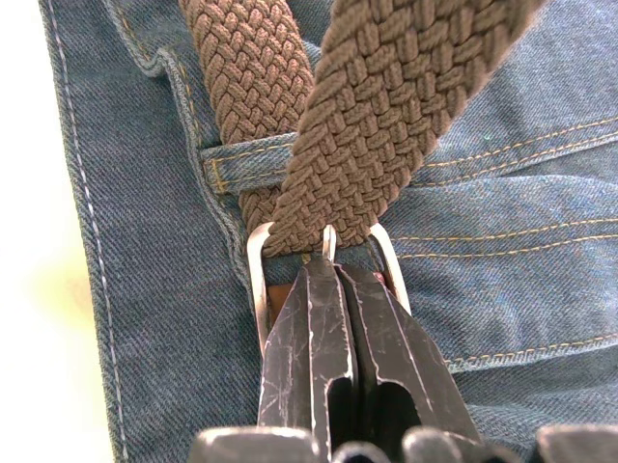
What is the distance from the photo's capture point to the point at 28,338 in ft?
0.312

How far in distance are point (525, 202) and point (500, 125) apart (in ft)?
0.097

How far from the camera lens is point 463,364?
0.104 metres

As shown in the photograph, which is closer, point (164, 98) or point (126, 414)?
point (126, 414)

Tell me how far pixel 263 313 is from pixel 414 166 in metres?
0.050

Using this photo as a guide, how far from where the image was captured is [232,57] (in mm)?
97

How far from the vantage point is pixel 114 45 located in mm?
114

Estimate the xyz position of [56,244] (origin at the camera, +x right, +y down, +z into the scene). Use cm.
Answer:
(-6.9, 0.4, 10.1)

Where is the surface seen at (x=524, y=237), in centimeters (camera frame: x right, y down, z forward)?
(6.8, 0.3, 12.0)

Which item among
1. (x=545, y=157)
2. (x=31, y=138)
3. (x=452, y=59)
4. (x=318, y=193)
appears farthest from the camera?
(x=545, y=157)

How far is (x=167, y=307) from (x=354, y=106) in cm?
7.0

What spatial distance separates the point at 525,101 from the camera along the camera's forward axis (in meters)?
0.137

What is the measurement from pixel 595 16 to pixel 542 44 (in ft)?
0.109

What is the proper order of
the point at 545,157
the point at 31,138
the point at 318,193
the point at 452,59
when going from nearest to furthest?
the point at 452,59 → the point at 318,193 → the point at 31,138 → the point at 545,157

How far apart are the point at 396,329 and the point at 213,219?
0.061 meters

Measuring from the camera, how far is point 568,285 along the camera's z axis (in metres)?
0.119

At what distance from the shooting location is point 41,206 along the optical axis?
10.2cm

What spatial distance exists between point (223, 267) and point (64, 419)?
54 millimetres

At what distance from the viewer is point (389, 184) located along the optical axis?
0.082m

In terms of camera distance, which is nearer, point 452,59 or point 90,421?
point 452,59

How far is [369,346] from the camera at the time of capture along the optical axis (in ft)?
0.207

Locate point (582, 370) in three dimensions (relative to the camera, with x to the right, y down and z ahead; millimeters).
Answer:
(83, 44, 116)

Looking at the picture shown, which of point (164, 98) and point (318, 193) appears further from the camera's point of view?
point (164, 98)
